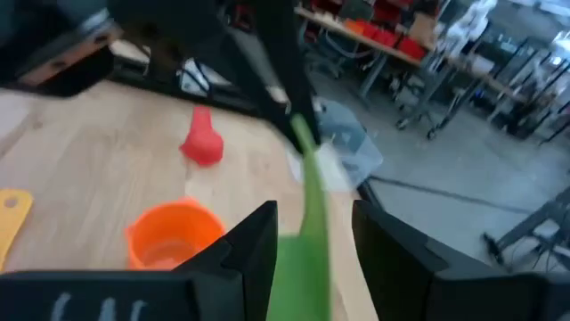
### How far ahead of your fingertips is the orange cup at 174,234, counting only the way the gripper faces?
14.8 cm or so.

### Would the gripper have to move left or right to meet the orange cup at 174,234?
Going by the photo, left.

